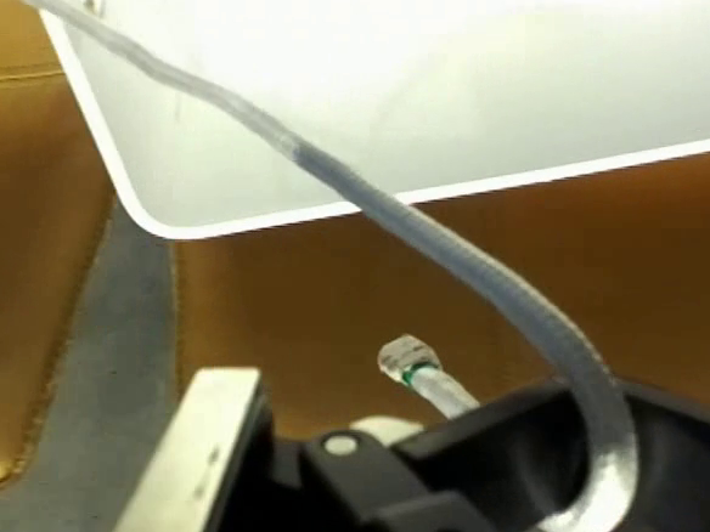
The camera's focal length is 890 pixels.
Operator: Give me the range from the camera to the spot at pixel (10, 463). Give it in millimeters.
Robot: 414 millimeters
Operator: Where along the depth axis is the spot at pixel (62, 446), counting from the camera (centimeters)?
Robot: 57.6 centimeters
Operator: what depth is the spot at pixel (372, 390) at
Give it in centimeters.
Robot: 45.8 centimeters
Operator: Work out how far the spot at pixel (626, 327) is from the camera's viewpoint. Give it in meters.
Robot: 0.482 meters
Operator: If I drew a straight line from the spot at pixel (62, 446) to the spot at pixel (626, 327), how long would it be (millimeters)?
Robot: 357 millimeters
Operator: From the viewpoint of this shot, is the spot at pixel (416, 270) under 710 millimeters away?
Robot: Yes
